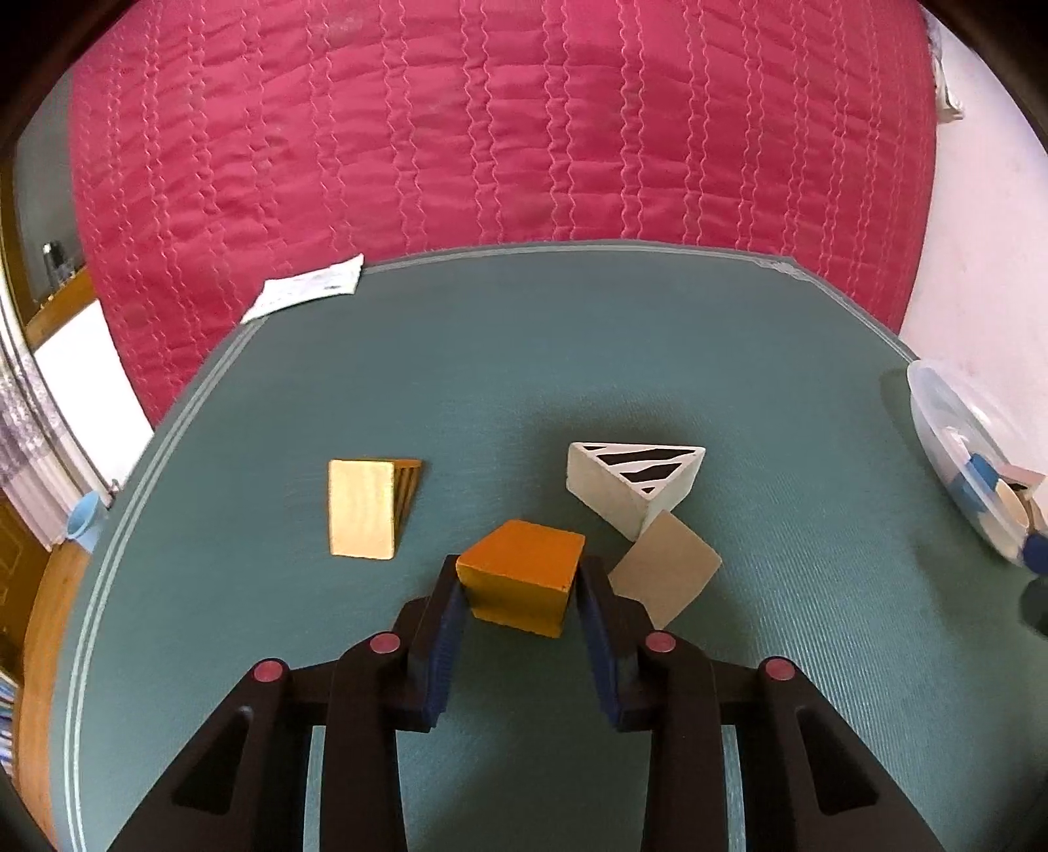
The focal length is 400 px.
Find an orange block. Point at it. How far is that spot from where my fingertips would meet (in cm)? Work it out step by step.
Where the fingertips would meet: at (526, 566), depth ≈ 13.1 cm
Orange block: at (524, 573), depth ≈ 10.2 cm
Ahead = object depth - fingertip depth = 10.2 - 13.1 = -2.9 cm
Right of the fingertips ≈ 0.0 cm
Down from the fingertips ≈ -0.6 cm
Distance = √(ahead² + right² + down²) = √((-2.9)² + 0.0² + (-0.6)²) = 3.0 cm
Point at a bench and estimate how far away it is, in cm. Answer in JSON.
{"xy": [818, 655], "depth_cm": 11.5}
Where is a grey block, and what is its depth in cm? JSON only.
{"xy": [668, 567], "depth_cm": 13.2}
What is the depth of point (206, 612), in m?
0.134
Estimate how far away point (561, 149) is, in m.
0.408
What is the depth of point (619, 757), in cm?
10.2
